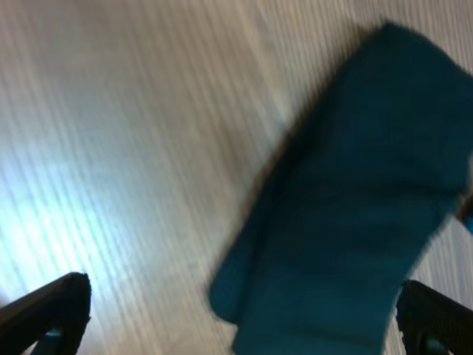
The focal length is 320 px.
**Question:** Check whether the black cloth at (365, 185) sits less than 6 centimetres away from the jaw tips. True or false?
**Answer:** False.

